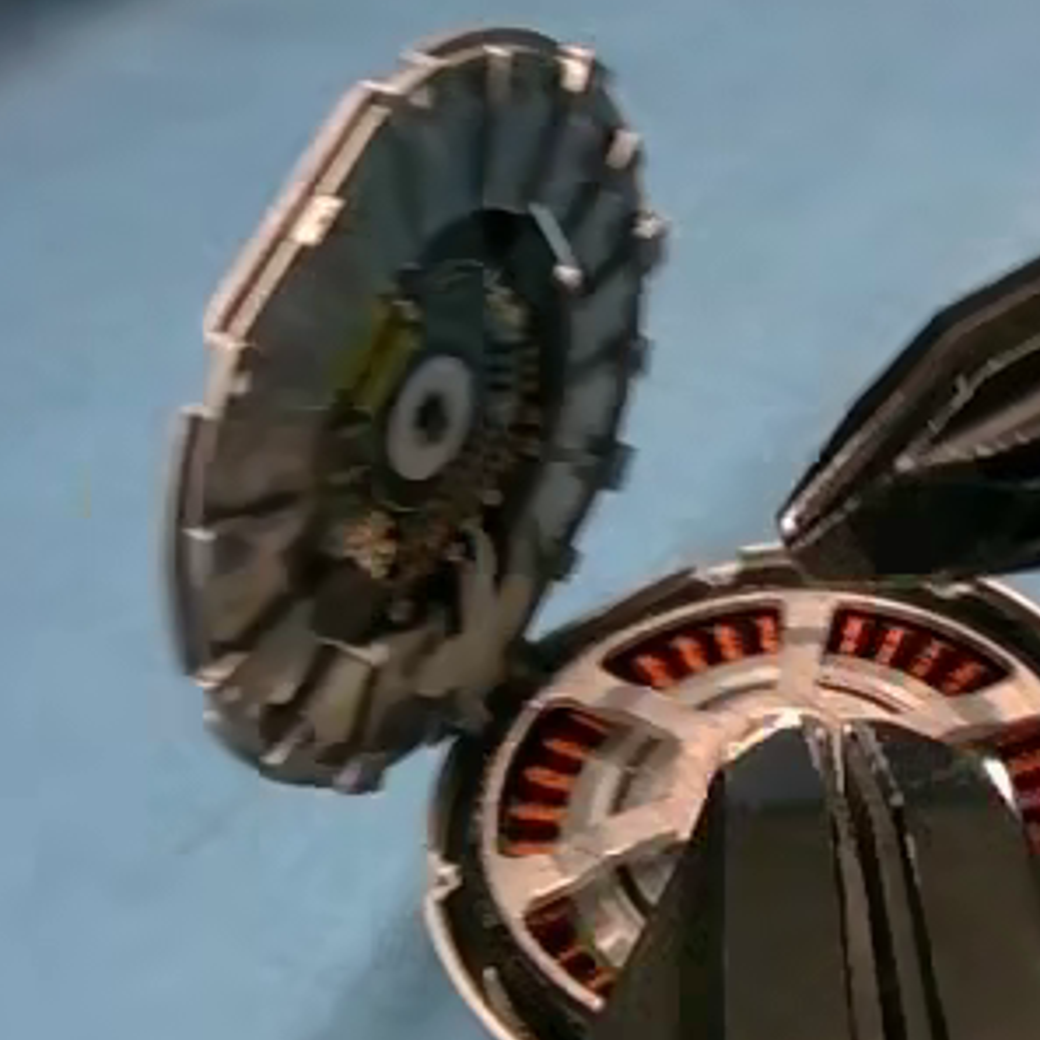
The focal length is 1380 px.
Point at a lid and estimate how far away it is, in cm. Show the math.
Position in the image: (400, 449)
Endpoints: (321, 781), (503, 29)
Size in pixels = sqrt((503 - 321)**2 + (781 - 29)**2) = 774 px
Physical size ~ 8.6 cm
Depth = focal length * physical size / size in pixels = 1380 * 8.6 / 774 = 15.3 cm
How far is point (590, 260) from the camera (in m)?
0.170
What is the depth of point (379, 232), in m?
0.130
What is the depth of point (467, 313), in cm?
15.3
